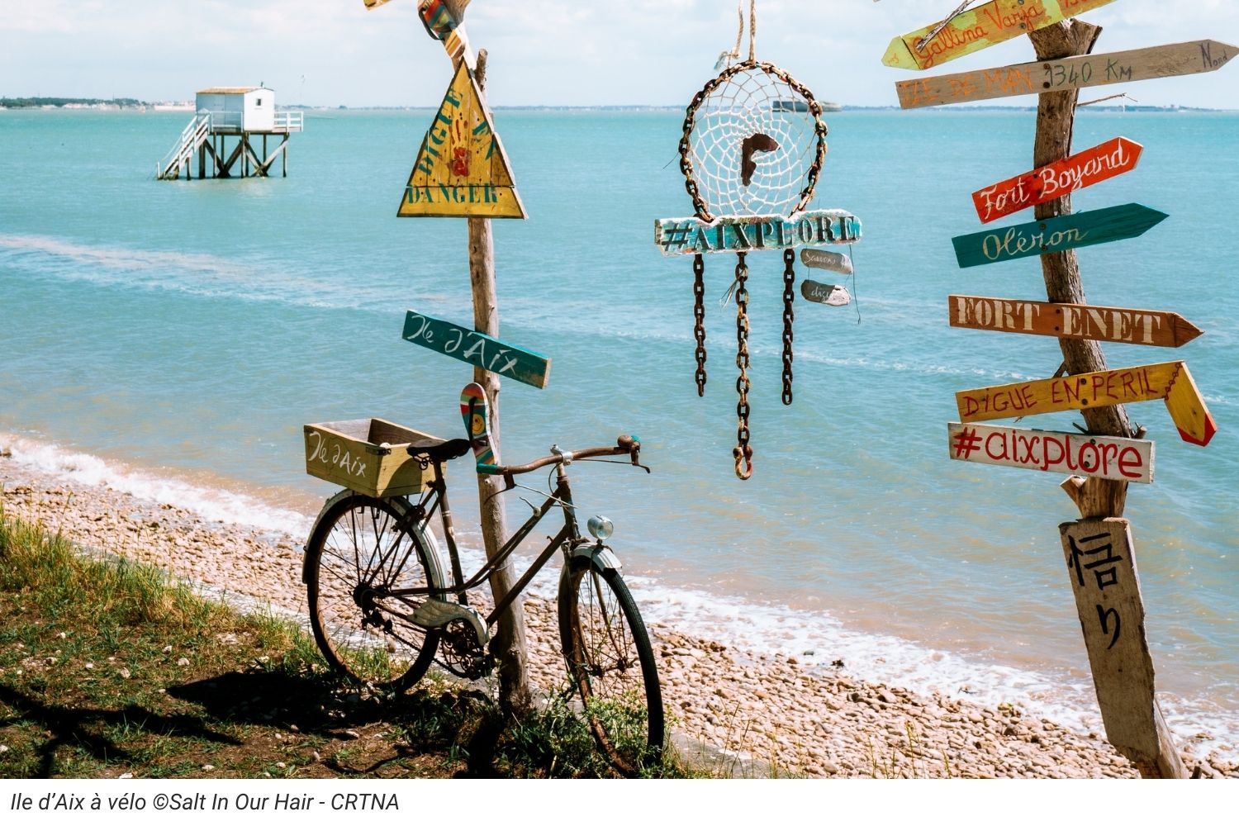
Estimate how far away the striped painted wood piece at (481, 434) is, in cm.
506.6
